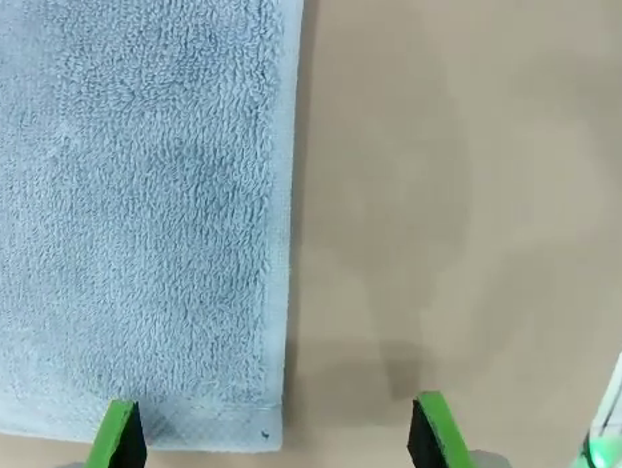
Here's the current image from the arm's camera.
| the spot at (349, 36) z distance from camera (millimeters) | 120 |
| the smooth tan counter seen at (492, 148) depth (millimeters) | 132 |
| the spot at (127, 44) vs the spot at (400, 316) farther | spot at (400, 316) |
| the spot at (159, 71) z-depth (millimeters) | 117 |
| estimated depth of the spot at (191, 270) (millimeters) | 132 |
| the spot at (120, 210) camera distance (millimeters) | 126 |
| the spot at (424, 314) camera range (millimeters) | 143 |
